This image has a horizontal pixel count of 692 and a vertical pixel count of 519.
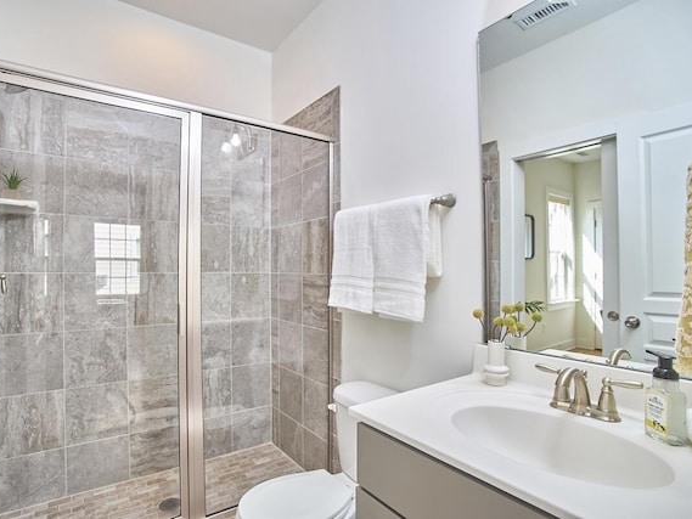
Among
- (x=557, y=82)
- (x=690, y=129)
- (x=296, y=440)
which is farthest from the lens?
(x=296, y=440)

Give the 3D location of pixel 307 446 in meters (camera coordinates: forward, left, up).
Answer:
(2.01, 0.21, -1.01)

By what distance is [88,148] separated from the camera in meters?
1.81

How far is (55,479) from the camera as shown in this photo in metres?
1.74

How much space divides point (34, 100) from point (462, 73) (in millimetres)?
1709

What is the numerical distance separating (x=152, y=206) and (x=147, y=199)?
0.05 m

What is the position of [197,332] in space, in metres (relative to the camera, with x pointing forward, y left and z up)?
(1.66, 0.67, -0.33)

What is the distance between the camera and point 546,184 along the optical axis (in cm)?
113

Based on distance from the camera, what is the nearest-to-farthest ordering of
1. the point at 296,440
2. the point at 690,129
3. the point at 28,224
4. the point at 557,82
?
the point at 690,129 < the point at 557,82 < the point at 28,224 < the point at 296,440

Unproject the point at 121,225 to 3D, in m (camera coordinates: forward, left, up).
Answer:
(1.89, 1.16, 0.18)

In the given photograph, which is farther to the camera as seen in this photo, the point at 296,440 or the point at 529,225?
the point at 296,440

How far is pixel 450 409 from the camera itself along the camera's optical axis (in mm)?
926

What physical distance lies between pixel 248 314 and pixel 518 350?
154 cm

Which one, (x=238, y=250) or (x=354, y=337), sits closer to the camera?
(x=354, y=337)

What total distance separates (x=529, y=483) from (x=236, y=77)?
2517 mm

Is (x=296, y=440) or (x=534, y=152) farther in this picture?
(x=296, y=440)

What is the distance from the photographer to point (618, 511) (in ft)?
1.73

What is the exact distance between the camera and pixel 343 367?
1822mm

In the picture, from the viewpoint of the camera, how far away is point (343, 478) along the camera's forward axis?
4.65ft

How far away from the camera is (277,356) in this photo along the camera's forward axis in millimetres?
2253

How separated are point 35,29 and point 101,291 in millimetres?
1305

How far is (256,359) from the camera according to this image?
2.25m

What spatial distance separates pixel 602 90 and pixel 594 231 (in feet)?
1.19
